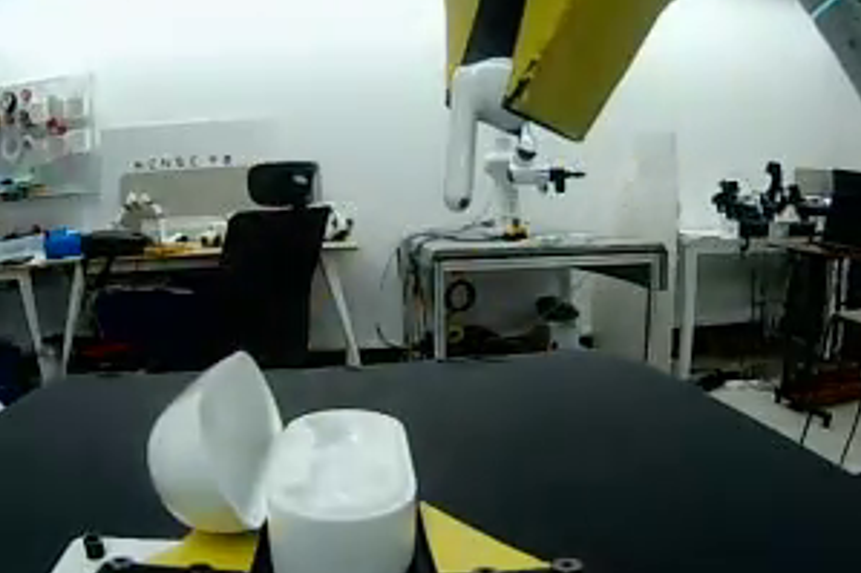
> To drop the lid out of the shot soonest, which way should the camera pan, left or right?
right
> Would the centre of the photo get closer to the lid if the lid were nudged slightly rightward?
yes
